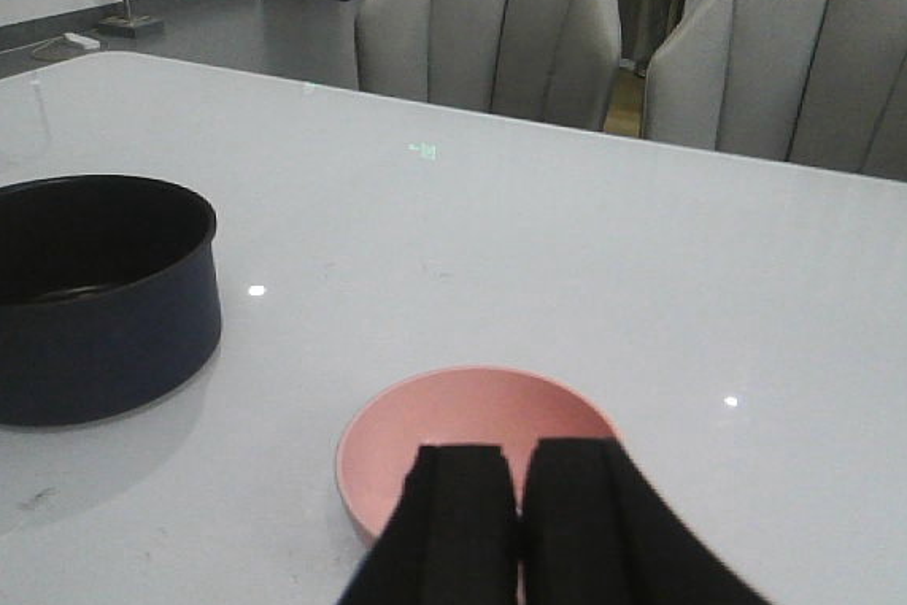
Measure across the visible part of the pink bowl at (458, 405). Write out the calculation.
Real span: about 13.6 cm
Opposite edges: (335, 477), (587, 401)
Span in pixels = sqrt((587 - 335)^2 + (477 - 401)^2) = 263 px
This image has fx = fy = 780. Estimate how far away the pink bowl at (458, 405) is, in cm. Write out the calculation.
Distance = focal length * real span / span in pixels = 780 * 13.6 / 263 = 40.3 cm
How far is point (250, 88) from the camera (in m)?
1.004
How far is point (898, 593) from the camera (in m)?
0.384
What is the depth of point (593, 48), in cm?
125.1
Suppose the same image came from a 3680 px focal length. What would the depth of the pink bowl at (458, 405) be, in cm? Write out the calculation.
Distance = focal length * real span / span in pixels = 3680 * 13.6 / 263 = 190.3 cm
